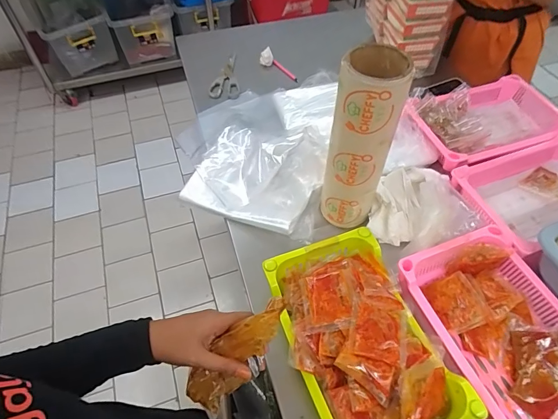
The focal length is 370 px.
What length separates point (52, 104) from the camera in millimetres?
1909

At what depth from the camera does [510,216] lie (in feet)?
2.31

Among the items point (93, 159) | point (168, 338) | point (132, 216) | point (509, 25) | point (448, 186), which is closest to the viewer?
point (168, 338)

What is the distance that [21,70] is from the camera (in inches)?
78.14

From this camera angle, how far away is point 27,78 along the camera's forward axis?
6.501 ft

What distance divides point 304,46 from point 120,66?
1174 millimetres

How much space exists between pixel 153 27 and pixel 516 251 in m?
1.84

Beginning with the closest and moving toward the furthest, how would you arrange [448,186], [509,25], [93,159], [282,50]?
[448,186] < [509,25] < [282,50] < [93,159]

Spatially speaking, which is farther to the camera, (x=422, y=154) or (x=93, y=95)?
(x=93, y=95)

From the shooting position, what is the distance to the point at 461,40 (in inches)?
38.59

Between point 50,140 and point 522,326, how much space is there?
6.632 ft

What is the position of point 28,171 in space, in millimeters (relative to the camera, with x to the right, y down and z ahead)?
(-1142, -171, 1691)

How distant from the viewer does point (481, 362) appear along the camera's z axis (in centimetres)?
55.0

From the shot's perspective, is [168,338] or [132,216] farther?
[132,216]

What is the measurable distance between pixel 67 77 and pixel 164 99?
465 mm

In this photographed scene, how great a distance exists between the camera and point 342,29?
108.0cm

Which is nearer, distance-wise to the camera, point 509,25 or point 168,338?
point 168,338

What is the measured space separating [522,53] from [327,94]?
52.1 cm

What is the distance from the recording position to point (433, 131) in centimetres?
77.8

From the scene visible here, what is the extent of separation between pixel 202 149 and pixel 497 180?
0.60 m

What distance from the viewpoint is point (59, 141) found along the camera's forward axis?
72.73 inches

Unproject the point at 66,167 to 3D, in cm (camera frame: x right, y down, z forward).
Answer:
(-99.2, -19.4, 173.5)

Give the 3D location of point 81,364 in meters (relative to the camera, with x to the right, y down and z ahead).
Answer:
(-0.213, 0.167, 0.400)
